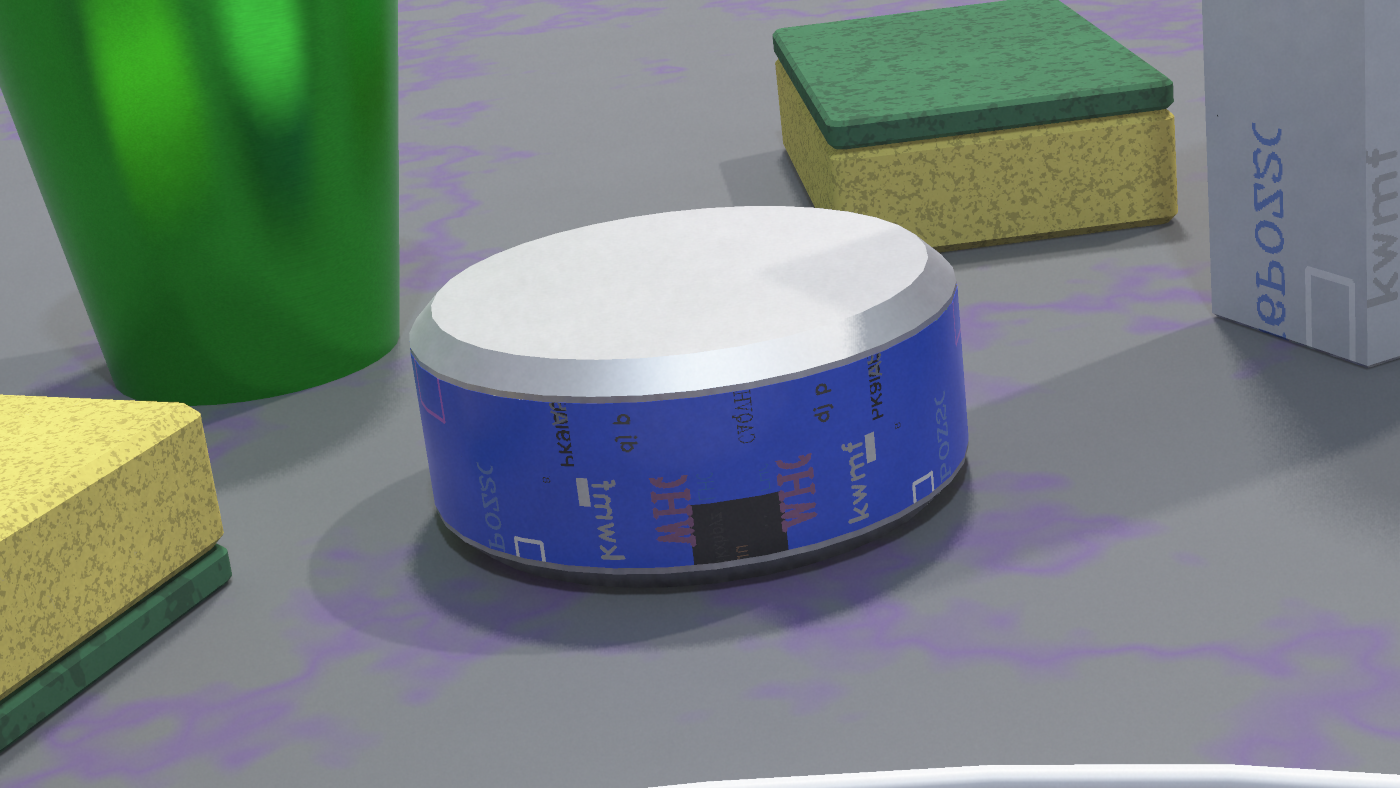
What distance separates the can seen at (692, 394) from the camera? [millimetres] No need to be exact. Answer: It's roughly 304 mm from the lens.
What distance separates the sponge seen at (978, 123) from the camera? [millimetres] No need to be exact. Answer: It's roughly 450 mm from the lens.
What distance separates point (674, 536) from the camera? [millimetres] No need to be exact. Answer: It's roughly 311 mm from the lens.
